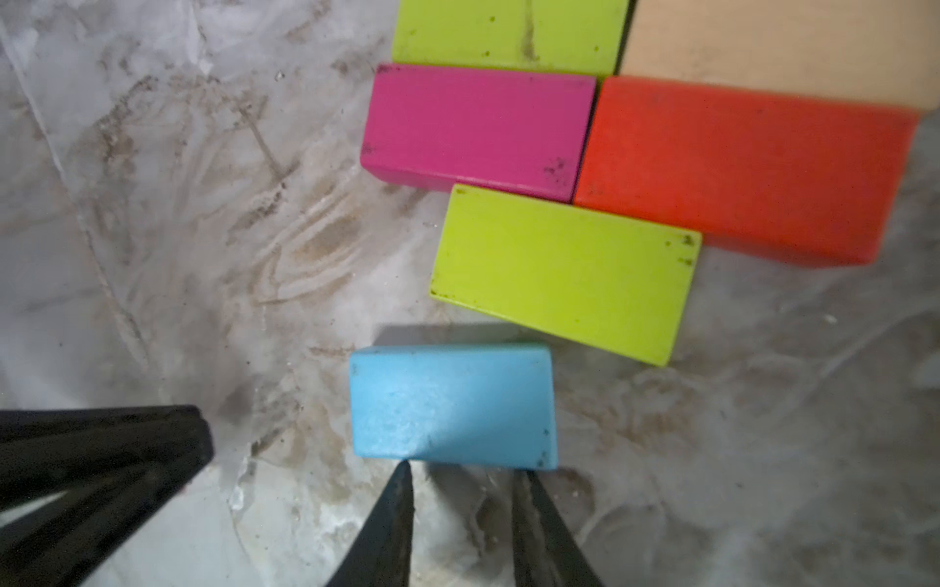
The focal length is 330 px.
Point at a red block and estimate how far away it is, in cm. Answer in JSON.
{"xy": [775, 172], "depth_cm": 6.9}
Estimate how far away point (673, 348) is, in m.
0.087
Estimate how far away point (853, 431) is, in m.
0.077
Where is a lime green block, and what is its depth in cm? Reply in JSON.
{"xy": [579, 274], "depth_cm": 7.9}
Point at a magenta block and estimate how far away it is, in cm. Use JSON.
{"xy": [478, 127], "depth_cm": 8.6}
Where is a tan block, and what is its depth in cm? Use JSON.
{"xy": [853, 50], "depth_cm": 6.6}
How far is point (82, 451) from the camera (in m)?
0.081
